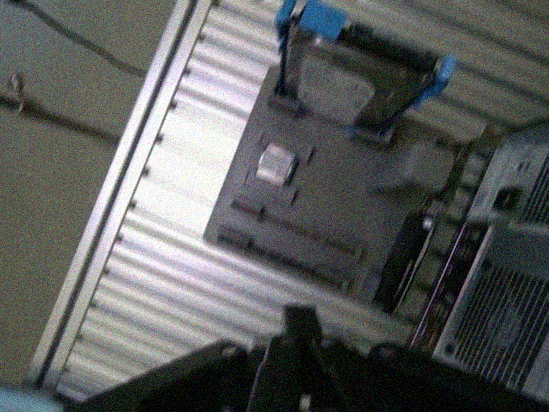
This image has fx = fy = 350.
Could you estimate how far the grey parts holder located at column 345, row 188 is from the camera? 36.9 cm
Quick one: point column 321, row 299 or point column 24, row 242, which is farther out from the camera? point column 24, row 242
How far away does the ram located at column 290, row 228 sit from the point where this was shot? 36.7 cm
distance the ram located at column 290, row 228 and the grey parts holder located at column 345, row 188 7.3 cm
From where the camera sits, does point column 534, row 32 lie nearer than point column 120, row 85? yes
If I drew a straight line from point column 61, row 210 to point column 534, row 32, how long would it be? 129.7 cm
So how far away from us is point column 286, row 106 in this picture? 33.9 cm
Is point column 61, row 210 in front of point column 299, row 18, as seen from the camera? no
